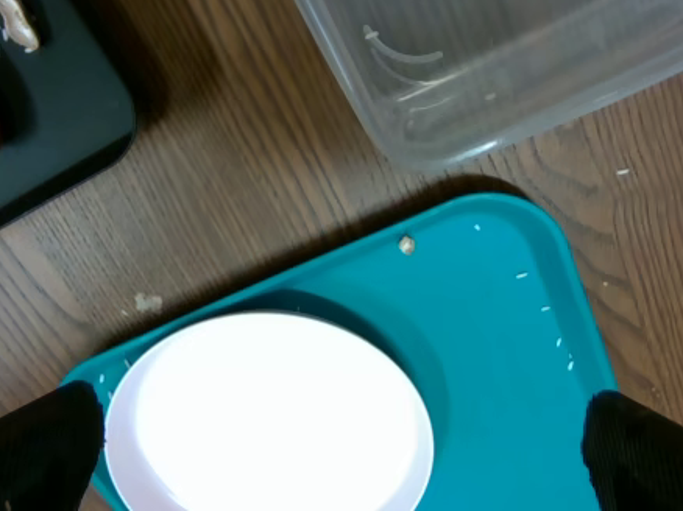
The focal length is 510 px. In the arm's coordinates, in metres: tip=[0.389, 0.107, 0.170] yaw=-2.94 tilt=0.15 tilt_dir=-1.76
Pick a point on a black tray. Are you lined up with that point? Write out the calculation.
Black tray: pixel (56, 91)
Where the gripper would land: (326, 190)
Error right in the picture ≈ -0.128 m
Error up in the picture ≈ 0.050 m
Picture right, in the arm's axes = (cos(yaw), sin(yaw)) = (cos(-2.94), sin(-2.94)) = (-0.980, -0.200)
Picture up, in the arm's axes = (-sin(yaw), cos(yaw)) = (0.200, -0.980)
Move = error right × picture right + error up × picture up = -0.128 × (-0.980, -0.200) + 0.050 × (0.200, -0.980) = (0.135, -0.023) m
New position = tip + move = (0.389, 0.107) + (0.135, -0.023) = (0.524, 0.084) m
Distance to move = √(0.135² + (-0.023)²) = 0.137 m
Lined up (within 0.02 m)? 0.137 ≥ 0.02, so no
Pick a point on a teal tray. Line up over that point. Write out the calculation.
Teal tray: pixel (470, 307)
Where the gripper would land: (326, 190)
Error right in the picture ≈ 0.080 m
Error up in the picture ≈ -0.066 m
Picture right, in the arm's axes = (cos(yaw), sin(yaw)) = (cos(-2.94), sin(-2.94)) = (-0.980, -0.200)
Picture up, in the arm's axes = (-sin(yaw), cos(yaw)) = (0.200, -0.980)
Move = error right × picture right + error up × picture up = 0.080 × (-0.980, -0.200) + (-0.066) × (0.200, -0.980) = (-0.092, 0.049) m
New position = tip + move = (0.389, 0.107) + (-0.092, 0.049) = (0.297, 0.156) m
Distance to move = √((-0.092)² + 0.049²) = 0.104 m
Lined up to begin with (within 0.02 m)? 0.104 ≥ 0.02, so no
